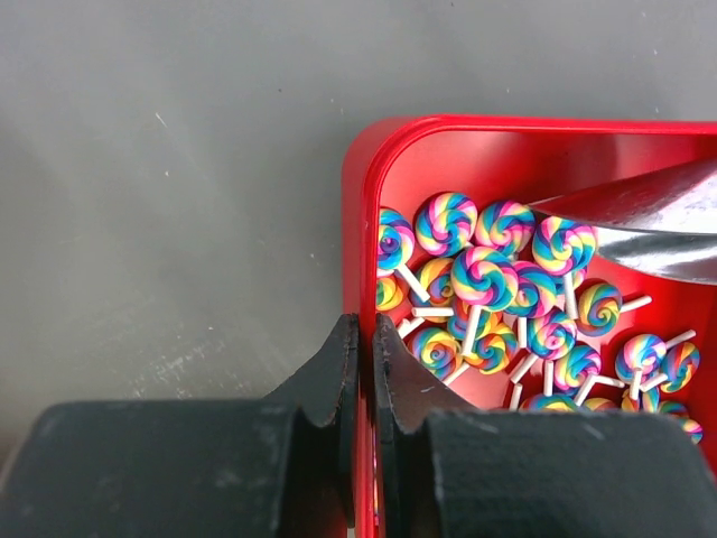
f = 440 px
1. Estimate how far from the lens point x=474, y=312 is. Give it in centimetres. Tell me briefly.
Relative to the camera, point x=474, y=312 sits at a depth of 18.5 cm.
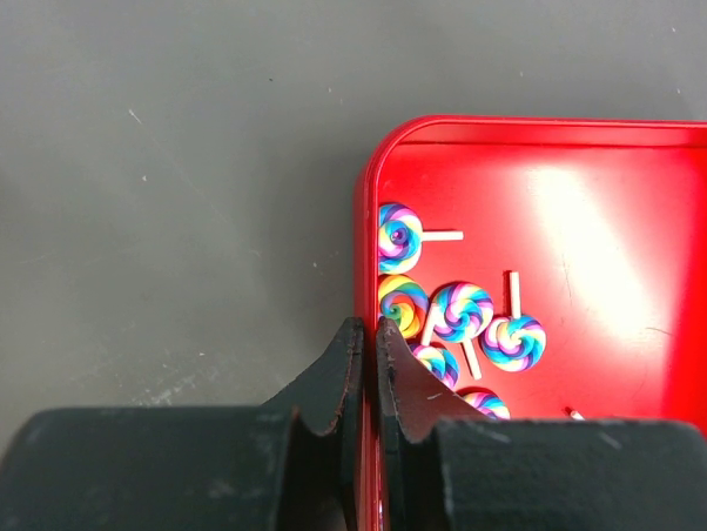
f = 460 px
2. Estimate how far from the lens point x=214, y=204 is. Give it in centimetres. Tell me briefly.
Relative to the camera, point x=214, y=204 sits at a depth of 18.2 cm.
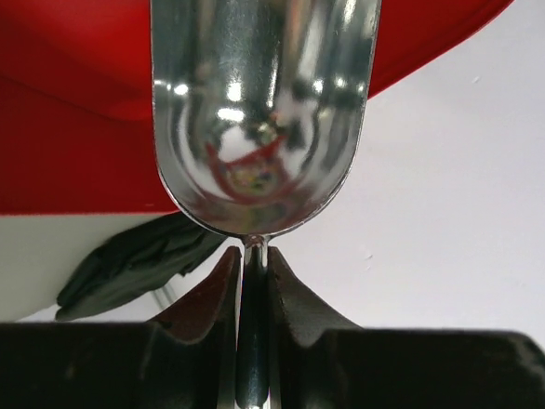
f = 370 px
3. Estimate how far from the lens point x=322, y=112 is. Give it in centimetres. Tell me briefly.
Relative to the camera, point x=322, y=112 sits at a depth of 10.1 cm.
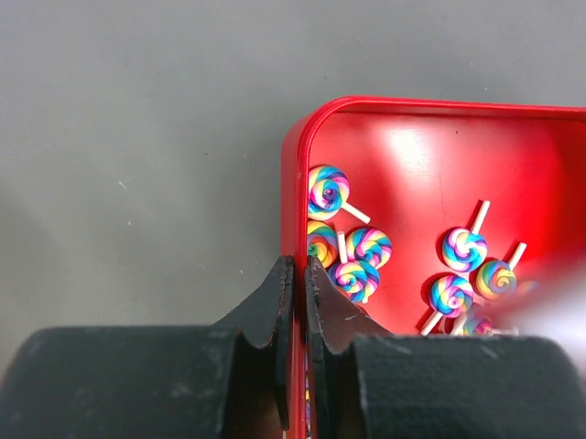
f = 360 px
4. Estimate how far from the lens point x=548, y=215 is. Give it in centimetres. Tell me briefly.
Relative to the camera, point x=548, y=215 sits at a depth of 21.3 cm.
